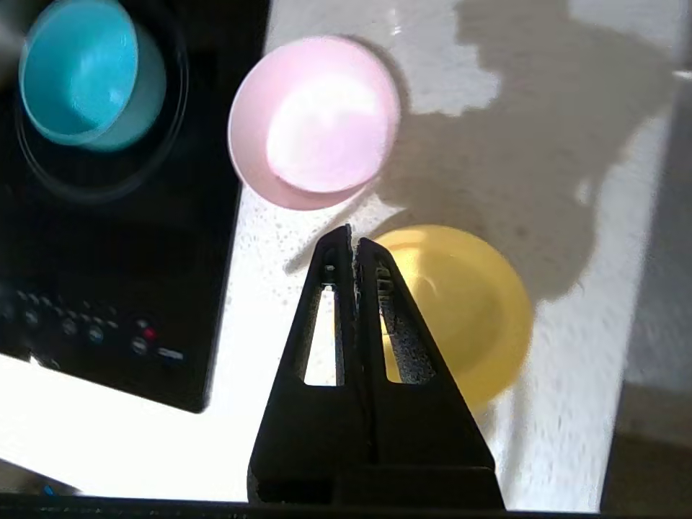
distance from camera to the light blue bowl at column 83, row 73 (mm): 399
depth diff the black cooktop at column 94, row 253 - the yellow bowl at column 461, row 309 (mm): 98
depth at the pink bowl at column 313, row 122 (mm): 362
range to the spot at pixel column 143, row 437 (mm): 392
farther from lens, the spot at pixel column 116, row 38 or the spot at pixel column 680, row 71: spot at pixel column 116, row 38
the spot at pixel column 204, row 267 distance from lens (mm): 377
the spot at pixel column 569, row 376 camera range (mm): 319
